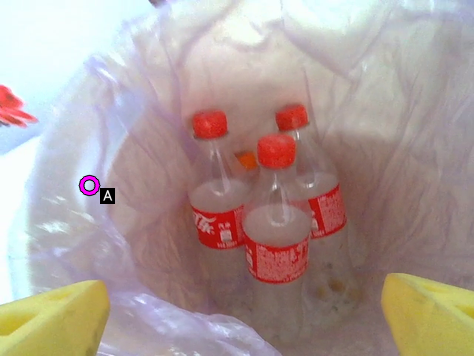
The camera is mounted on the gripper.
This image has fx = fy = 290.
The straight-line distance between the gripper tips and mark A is 0.100 m.
